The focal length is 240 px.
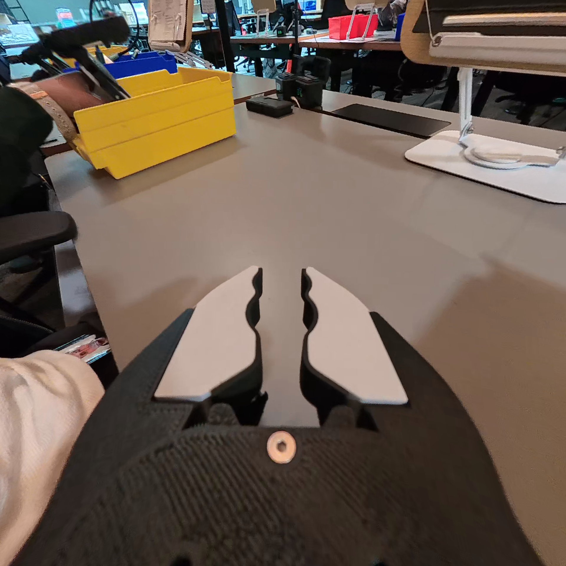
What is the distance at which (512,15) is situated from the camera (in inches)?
9.44

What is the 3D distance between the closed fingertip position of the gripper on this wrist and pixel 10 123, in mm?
471

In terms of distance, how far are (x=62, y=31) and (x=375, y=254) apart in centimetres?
56.5

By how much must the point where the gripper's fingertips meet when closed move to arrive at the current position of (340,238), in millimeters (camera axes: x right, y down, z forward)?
(68, -46, 133)

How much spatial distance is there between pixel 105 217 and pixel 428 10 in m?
0.495

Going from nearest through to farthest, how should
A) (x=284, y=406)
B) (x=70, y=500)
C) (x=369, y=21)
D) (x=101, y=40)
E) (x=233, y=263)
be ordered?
(x=70, y=500) < (x=284, y=406) < (x=233, y=263) < (x=101, y=40) < (x=369, y=21)

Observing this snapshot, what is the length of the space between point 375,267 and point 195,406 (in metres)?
0.223

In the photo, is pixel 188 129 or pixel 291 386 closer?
pixel 291 386

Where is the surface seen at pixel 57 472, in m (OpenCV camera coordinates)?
(-0.159, 0.134, 0.168)

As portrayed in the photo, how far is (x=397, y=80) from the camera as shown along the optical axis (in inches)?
60.24

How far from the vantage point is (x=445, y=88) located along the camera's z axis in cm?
313.3

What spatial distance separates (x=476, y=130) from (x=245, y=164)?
447 millimetres

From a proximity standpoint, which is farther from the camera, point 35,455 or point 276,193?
point 276,193

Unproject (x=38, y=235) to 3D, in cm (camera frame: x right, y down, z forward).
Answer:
(-29.3, -5.7, 28.5)

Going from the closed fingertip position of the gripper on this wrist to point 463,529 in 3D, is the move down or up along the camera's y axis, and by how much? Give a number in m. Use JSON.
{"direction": "down", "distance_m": 0.049}

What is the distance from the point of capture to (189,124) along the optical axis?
442 millimetres

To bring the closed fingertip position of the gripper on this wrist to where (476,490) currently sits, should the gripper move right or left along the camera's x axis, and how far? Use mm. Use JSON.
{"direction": "right", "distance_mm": 39}

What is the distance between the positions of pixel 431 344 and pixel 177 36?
1.300 metres

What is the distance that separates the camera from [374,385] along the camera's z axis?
6.8 cm

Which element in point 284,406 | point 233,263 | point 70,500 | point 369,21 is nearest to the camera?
point 70,500

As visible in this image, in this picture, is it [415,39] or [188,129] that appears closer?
[415,39]

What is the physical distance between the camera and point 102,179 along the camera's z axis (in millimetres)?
423

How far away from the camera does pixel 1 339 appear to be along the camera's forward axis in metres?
0.301

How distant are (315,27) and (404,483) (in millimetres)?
4515

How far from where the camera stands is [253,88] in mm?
797

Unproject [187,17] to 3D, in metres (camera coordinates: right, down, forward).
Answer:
(-0.339, -0.946, 0.847)

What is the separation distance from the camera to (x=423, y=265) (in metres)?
0.242
